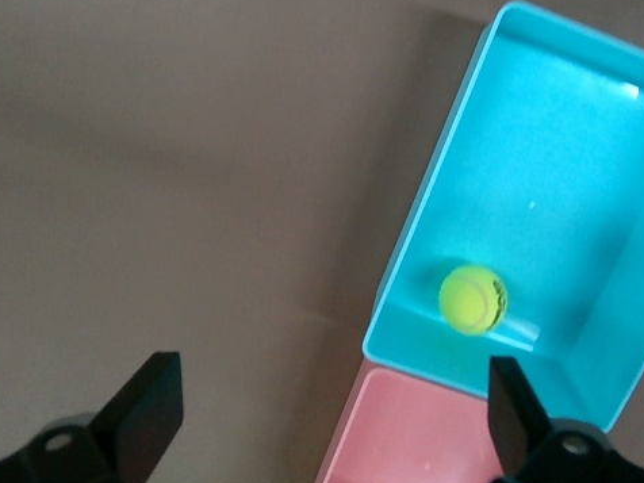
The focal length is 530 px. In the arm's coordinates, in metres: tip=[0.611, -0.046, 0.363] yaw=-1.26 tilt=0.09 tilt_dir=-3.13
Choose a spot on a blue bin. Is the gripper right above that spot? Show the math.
Blue bin: pixel (594, 164)
Spot straight below the gripper: (369, 162)
Gap right in the image ≈ 0.222 m
Gap up in the image ≈ -0.004 m
Image right, in the arm's axes = (cos(yaw), sin(yaw)) = (cos(-1.26), sin(-1.26)) = (0.306, -0.952)
Image up, in the arm's axes = (-sin(yaw), cos(yaw)) = (0.952, 0.306)
Move = gap right × image right + gap up × image up = 0.222 × (0.306, -0.952) + (-0.004) × (0.952, 0.306) = (0.064, -0.213) m
New position = tip + move = (0.611, -0.046) + (0.064, -0.213) = (0.675, -0.259) m
Distance to move = √(0.064² + (-0.213)²) = 0.222 m
Lined up (within 0.02 m)? 0.222 ≥ 0.02, so no
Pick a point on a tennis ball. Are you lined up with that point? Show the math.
Tennis ball: pixel (471, 290)
Spot straight below the gripper: (369, 162)
Gap right in the image ≈ 0.096 m
Gap up in the image ≈ -0.115 m
Image right, in the arm's axes = (cos(yaw), sin(yaw)) = (cos(-1.26), sin(-1.26)) = (0.306, -0.952)
Image up, in the arm's axes = (-sin(yaw), cos(yaw)) = (0.952, 0.306)
Move = gap right × image right + gap up × image up = 0.096 × (0.306, -0.952) + (-0.115) × (0.952, 0.306) = (-0.080, -0.127) m
New position = tip + move = (0.611, -0.046) + (-0.080, -0.127) = (0.531, -0.173) m
Distance to move = √((-0.080)² + (-0.127)²) = 0.150 m
Lined up (within 0.02 m)? 0.150 ≥ 0.02, so no
